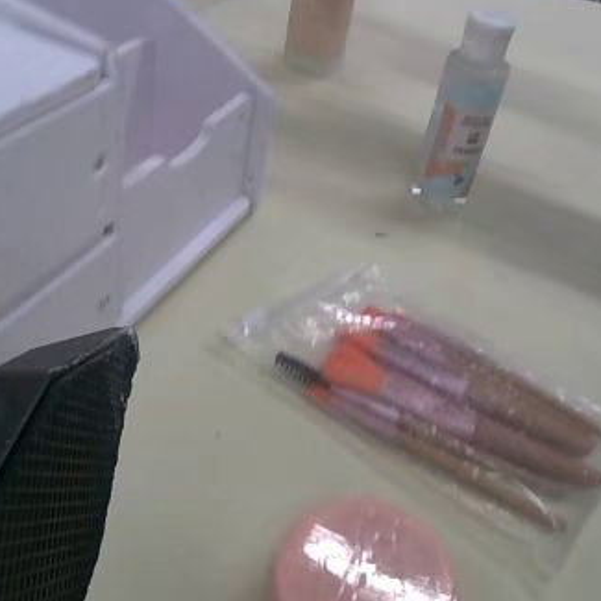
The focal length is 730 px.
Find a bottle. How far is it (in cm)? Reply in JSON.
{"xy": [474, 78], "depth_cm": 35.3}
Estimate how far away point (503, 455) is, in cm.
27.1
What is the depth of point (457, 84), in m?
0.358
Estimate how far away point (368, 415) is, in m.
0.279
